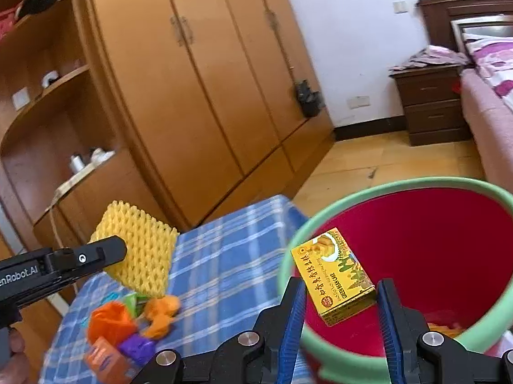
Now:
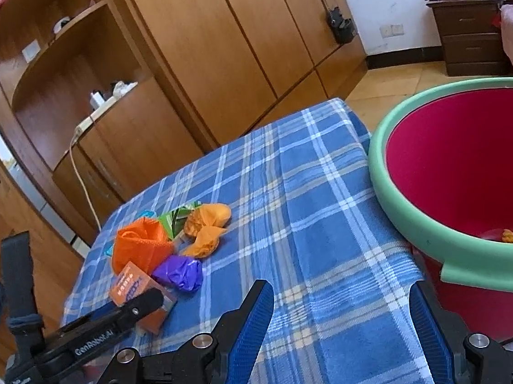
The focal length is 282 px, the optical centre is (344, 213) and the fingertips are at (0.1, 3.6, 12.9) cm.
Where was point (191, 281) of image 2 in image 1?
[147, 357]
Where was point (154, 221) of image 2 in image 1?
[121, 304]
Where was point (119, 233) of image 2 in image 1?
[93, 313]
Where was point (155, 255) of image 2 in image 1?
[121, 333]
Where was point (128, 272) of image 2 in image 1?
[100, 345]
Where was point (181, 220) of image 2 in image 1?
[142, 305]
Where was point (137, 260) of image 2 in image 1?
[107, 335]
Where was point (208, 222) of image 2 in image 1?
[162, 310]
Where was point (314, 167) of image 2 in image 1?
[246, 269]
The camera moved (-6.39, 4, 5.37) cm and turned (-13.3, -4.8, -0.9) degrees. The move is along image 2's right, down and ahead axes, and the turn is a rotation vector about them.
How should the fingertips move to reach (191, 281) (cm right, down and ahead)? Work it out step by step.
In image 1: (147, 357)
Lens distortion: too large to triangulate
Depth: about 22.5 cm
Right of the camera: about -14.0 cm
Down from the camera: about 6.2 cm
Offset = (right, down, depth) - fingertips = (-14.0, 6.2, 22.5) - (0.1, 3.6, 12.9) = (-14.1, 2.6, 9.6) cm
Between the fingers? no
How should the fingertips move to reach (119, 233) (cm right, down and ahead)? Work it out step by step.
In image 1: (93, 313)
Lens distortion: too large to triangulate
Depth: about 20.1 cm
Right of the camera: about -21.0 cm
Down from the camera: about 1.9 cm
Offset = (right, down, depth) - fingertips = (-21.0, 1.9, 20.1) - (0.1, 3.6, 12.9) = (-21.1, -1.7, 7.2) cm
Between the fingers? no
